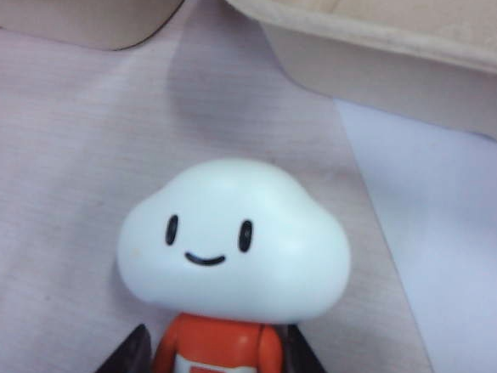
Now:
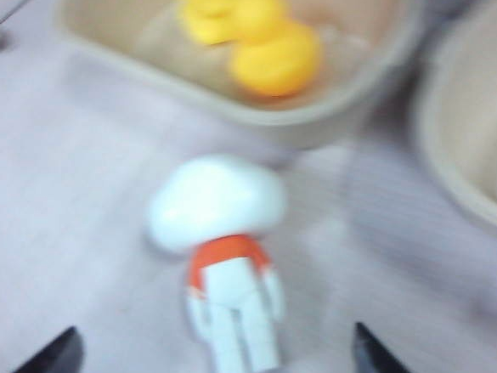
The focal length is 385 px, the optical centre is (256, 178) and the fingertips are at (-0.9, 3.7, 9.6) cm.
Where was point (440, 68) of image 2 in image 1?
out of view
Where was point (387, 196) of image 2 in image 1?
[220, 80]
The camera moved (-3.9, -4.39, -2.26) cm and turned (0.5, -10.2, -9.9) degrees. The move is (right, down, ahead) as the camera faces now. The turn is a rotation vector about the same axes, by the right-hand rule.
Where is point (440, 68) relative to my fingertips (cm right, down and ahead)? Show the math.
Same point in image 1: out of view, so can't triangulate
Estimated depth ≈ 13.7 cm
Right of the camera = (x - centre x) · depth / focal length = (440 - 256) · 13.7 / 385 = 6.5 cm
Down from the camera = (y - centre y) · depth / focal length = (68 - 178) · 13.7 / 385 = -3.9 cm
From the fingertips = (right, down, depth) - fingertips = (6.5, -3.9, 13.7) - (-0.9, 3.7, 9.6) = (7.4, -7.6, 4.1) cm
Is that point where the fingertips would close? no
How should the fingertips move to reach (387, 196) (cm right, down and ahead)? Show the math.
Same point in image 1: (220, 80)
Lens distortion: small
With the camera's turn undone = (220, 80) rotated by (-0.5, 10.2, 9.9) degrees = (306, 84)
Parallax in y = 84 - 196 = -112 px
Pixels from centre = 84 - 178 = -94 px
Depth = (focal length · move down - pixels from centre · move ahead) / parallax = (385 · (-4.39) - (-94) · (-2.26)) / (-112) = (-1690.15 - 212.44) / (-112) = -1902.59 / (-112) = 17.0 cm
Right of the camera = (x - centre x) · depth / focal length = (387 - 256) · 17.0 / 385 = 5.8 cm
Down from the camera = (y - centre y) · depth / focal length = (196 - 178) · 17.0 / 385 = 0.8 cm
From the fingertips = (right, down, depth) - fingertips = (5.8, 0.8, 17.0) - (-0.9, 3.7, 9.6) = (6.7, -2.9, 7.4) cm
Is that point where the fingertips would close? no
